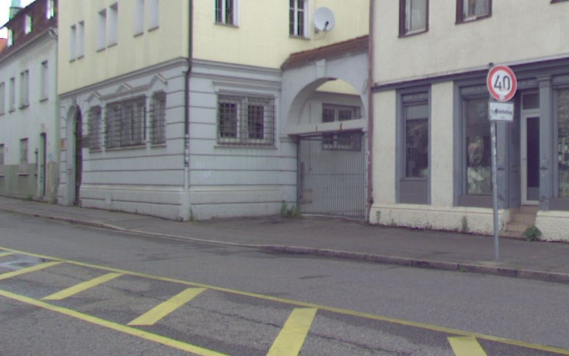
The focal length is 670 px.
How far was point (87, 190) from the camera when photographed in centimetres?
2642

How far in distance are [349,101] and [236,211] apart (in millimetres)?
5582

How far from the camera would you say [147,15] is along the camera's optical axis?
21527mm

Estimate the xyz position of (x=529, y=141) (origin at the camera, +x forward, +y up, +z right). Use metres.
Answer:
(14.11, 0.77, 5.41)

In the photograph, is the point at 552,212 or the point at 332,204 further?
the point at 332,204

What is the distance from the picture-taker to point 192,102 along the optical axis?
20.0 metres

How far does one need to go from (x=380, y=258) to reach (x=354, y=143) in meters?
11.8

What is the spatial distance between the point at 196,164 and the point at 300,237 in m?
5.60

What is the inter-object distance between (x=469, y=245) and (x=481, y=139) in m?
2.92

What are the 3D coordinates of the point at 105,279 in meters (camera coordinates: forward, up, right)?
(9.78, -1.35, -2.40)

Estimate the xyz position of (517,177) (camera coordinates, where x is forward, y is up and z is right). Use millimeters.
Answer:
(14041, 9, 5095)

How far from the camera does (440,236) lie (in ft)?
47.4

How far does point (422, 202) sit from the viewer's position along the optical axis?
1600 centimetres

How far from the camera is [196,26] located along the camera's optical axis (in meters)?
19.8

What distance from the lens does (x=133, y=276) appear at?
1017 centimetres

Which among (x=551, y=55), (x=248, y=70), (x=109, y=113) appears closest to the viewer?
(x=551, y=55)

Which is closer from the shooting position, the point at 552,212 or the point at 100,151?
the point at 552,212

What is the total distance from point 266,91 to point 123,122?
5.55 m

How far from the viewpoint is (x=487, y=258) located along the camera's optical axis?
11.0m

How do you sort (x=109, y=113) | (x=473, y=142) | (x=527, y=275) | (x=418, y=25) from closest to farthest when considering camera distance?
(x=527, y=275) < (x=473, y=142) < (x=418, y=25) < (x=109, y=113)

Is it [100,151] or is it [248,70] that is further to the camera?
[100,151]

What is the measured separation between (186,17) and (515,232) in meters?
11.2

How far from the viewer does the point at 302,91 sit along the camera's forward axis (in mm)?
20580
